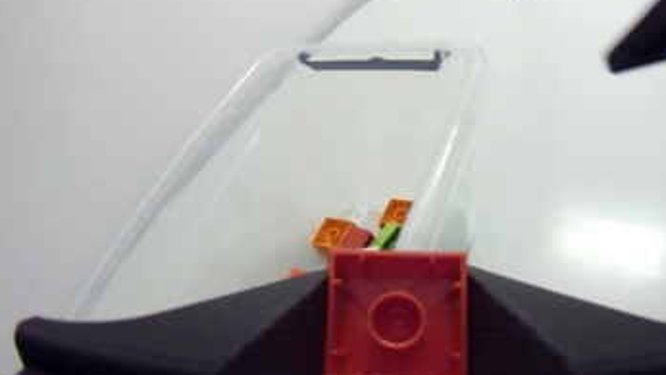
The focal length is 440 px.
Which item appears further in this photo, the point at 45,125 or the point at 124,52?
the point at 124,52

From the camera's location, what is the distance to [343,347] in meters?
0.10

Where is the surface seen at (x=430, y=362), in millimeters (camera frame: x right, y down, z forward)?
(21, 40, 91)

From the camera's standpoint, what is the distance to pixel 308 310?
8.2cm

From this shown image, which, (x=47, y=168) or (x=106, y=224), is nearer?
(x=47, y=168)

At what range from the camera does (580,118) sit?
0.41m

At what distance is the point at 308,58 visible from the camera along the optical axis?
337 mm

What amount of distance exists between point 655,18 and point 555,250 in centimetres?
26.4

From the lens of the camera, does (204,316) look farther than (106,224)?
No

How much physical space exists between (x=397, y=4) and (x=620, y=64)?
0.66 metres

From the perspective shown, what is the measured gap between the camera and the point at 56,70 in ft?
1.33

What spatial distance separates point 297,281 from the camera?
0.09 m

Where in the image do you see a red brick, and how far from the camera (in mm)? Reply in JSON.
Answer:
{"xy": [397, 325], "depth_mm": 96}

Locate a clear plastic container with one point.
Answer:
(378, 56)

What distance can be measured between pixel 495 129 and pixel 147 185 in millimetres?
437

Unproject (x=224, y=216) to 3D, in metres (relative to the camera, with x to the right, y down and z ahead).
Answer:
(-0.082, 0.022, 0.319)

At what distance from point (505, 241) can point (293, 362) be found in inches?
12.80

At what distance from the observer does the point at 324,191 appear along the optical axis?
417mm

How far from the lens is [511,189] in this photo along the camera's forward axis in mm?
388
